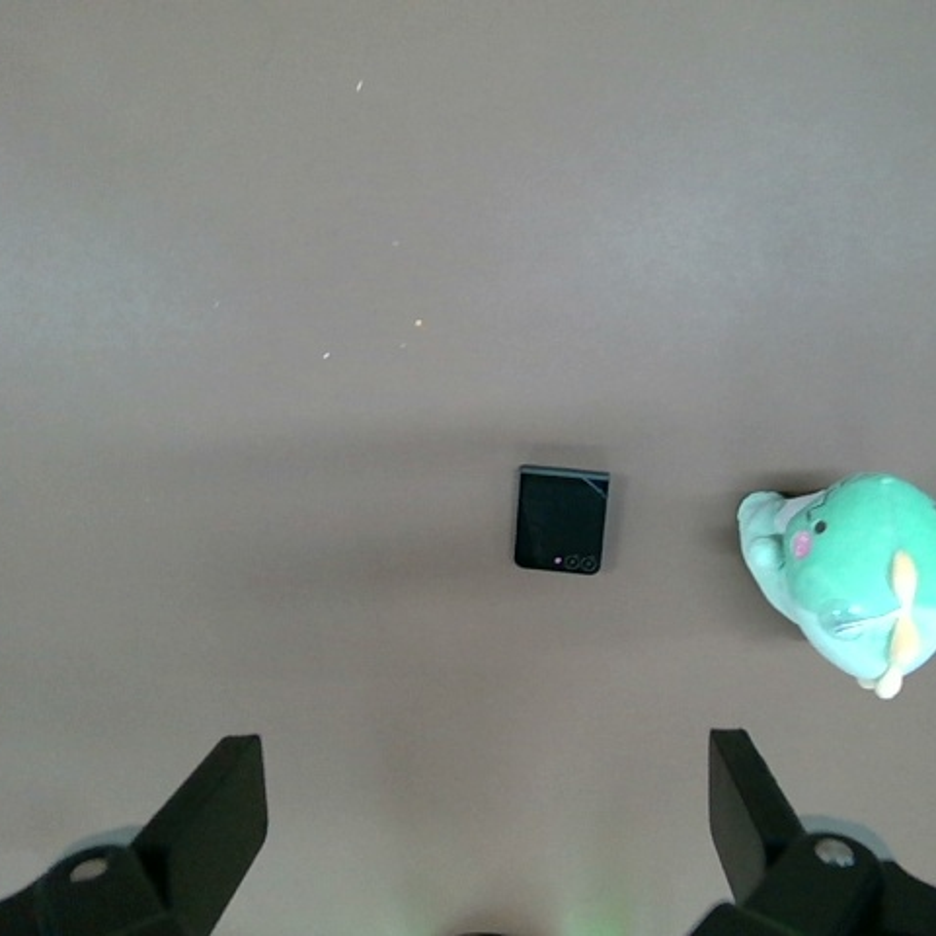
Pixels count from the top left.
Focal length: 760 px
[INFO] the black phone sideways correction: 34 millimeters right
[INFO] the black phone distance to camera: 605 millimeters
